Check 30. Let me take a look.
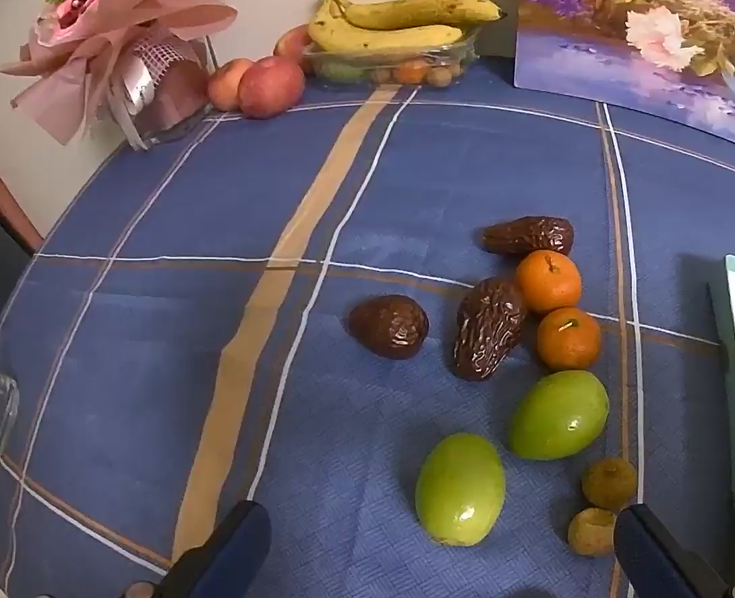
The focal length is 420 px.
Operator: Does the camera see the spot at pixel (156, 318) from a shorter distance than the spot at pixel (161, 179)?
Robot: yes
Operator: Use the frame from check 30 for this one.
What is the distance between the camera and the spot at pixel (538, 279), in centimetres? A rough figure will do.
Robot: 21cm
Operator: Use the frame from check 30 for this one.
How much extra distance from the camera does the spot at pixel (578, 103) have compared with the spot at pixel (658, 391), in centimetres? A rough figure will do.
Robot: 18cm
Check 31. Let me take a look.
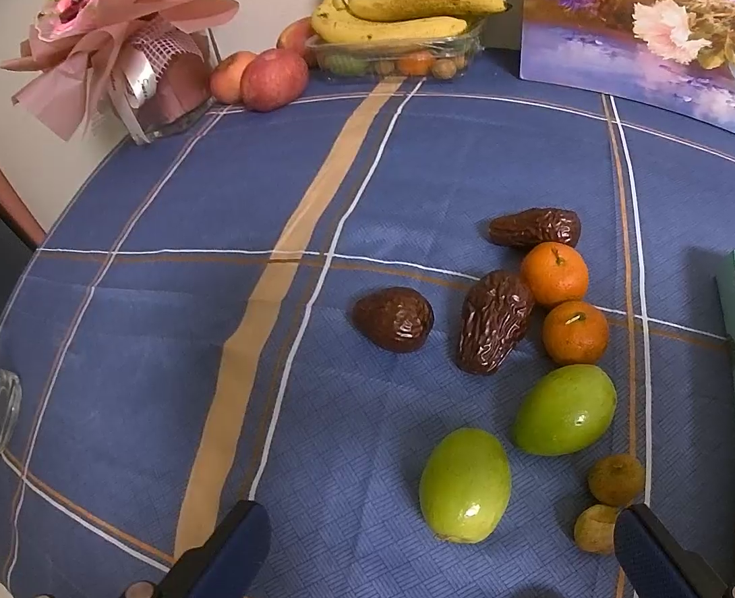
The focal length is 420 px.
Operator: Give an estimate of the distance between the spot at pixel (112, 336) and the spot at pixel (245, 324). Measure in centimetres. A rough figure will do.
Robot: 13cm
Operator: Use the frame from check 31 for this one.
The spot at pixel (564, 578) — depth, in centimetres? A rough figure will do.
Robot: 14cm
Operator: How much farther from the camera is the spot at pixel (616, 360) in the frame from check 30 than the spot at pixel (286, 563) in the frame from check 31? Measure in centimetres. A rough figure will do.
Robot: 3cm
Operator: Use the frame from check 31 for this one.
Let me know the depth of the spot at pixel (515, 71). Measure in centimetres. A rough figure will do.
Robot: 40cm
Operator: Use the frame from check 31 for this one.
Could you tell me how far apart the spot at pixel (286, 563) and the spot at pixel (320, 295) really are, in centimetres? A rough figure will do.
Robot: 16cm
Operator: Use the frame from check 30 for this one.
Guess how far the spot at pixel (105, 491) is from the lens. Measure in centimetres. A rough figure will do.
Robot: 22cm
